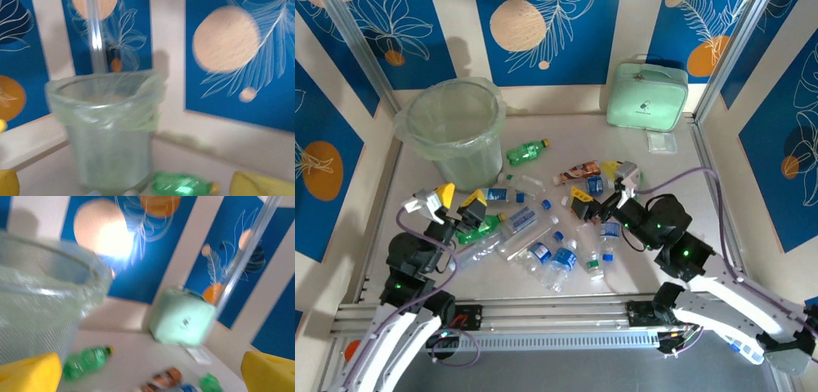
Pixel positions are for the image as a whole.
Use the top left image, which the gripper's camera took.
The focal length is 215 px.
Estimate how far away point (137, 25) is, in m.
0.761
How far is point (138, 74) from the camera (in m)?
0.581
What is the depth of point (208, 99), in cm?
66.6
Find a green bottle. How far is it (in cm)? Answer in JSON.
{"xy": [182, 185], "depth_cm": 51.6}
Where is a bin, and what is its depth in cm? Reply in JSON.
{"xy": [107, 127], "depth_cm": 44.0}
